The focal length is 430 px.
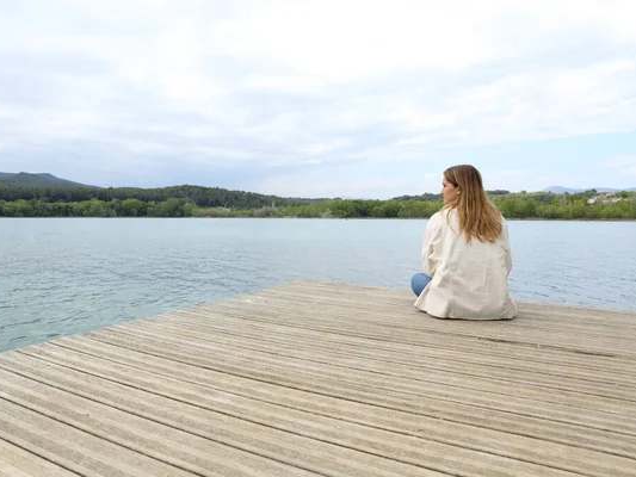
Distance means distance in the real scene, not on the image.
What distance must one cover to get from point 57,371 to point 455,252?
3.23 meters

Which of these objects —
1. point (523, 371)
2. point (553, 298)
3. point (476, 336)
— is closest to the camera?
point (523, 371)

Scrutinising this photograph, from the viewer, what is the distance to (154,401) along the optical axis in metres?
2.27

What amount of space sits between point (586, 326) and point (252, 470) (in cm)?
381

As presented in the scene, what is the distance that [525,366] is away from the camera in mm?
2913

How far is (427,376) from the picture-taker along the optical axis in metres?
2.69

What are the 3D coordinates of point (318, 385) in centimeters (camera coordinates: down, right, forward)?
(86, 0, 252)

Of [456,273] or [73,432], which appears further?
[456,273]

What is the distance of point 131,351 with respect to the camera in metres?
3.20

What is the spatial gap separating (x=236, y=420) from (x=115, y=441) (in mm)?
530

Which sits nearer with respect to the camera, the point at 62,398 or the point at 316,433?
the point at 316,433

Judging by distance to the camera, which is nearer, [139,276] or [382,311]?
[382,311]

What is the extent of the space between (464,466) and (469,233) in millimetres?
2592

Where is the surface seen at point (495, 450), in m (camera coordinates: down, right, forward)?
(0.86, 0.72, 1.77)

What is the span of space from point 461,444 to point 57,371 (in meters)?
2.44

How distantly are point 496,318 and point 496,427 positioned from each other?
95.9 inches

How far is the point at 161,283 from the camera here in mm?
15286

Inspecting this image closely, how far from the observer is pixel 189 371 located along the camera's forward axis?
9.09ft

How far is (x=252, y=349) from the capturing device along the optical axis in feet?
10.7

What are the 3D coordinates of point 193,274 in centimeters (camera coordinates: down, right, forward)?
(150, -510, 1754)

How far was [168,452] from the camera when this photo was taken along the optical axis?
1732mm

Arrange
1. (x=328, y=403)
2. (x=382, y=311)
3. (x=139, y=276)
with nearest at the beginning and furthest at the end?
(x=328, y=403), (x=382, y=311), (x=139, y=276)

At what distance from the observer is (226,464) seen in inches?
64.6
